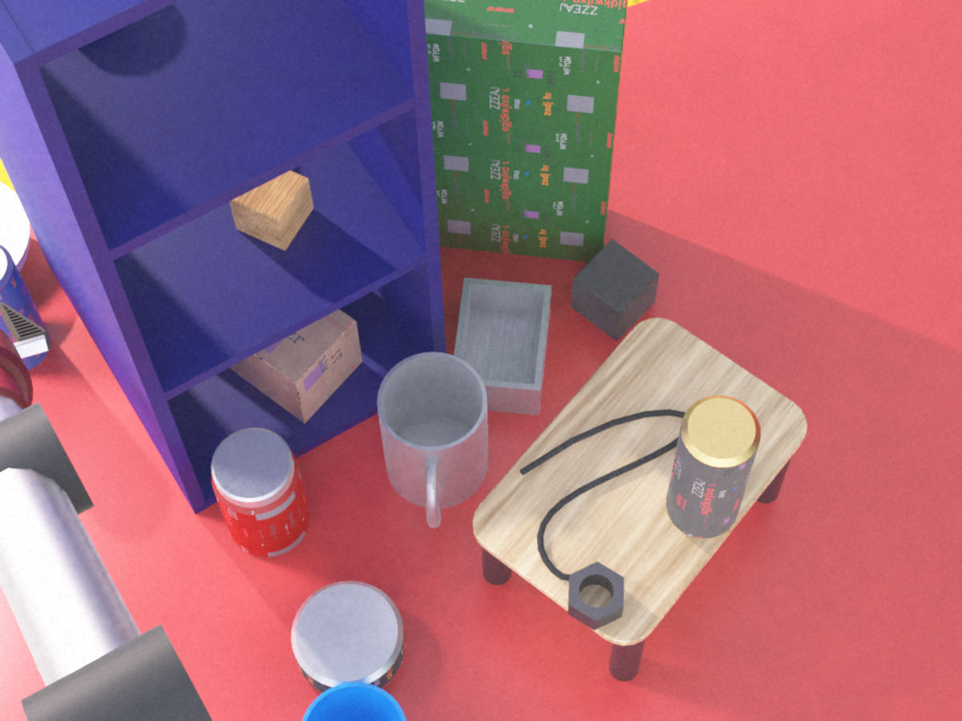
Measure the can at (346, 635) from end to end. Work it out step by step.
Physical size ≈ 8.4 cm
Endpoints: (291, 639), (403, 632)
Size in pixels = √((403 − 291)² + (639 − 632)²) = 112 px
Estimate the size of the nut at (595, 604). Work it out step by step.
Physical size ≈ 4.8 cm
Endpoints: (594, 630), (597, 562)
Size in pixels = √((597 − 594)² + (630 − 562)²) = 68 px
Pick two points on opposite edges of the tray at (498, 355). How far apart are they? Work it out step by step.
Physical size ≈ 10.7 cm
Endpoints: (493, 410), (507, 282)
Size in pixels = √((507 − 493)² + (410 − 282)²) = 129 px
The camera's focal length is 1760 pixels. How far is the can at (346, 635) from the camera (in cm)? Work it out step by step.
Distance from the camera = focal length × physical size ÷ size in pixels = 1760 × 8.4 ÷ 112 = 132.0 cm
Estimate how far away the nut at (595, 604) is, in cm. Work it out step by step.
Distance from the camera = focal length × physical size ÷ size in pixels = 1760 × 4.8 ÷ 68 = 124.2 cm
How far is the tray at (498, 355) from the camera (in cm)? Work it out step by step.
Distance from the camera = focal length × physical size ÷ size in pixels = 1760 × 10.7 ÷ 129 = 146.0 cm
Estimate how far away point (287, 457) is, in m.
1.312
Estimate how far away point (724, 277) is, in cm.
150.8
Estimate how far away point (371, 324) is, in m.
1.478
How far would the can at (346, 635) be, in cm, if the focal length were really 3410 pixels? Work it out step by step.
Distance from the camera = focal length × physical size ÷ size in pixels = 3410 × 8.4 ÷ 112 = 255.8 cm
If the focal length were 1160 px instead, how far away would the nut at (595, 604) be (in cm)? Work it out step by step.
Distance from the camera = focal length × physical size ÷ size in pixels = 1160 × 4.8 ÷ 68 = 81.9 cm
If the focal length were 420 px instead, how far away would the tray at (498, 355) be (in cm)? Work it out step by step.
Distance from the camera = focal length × physical size ÷ size in pixels = 420 × 10.7 ÷ 129 = 34.8 cm
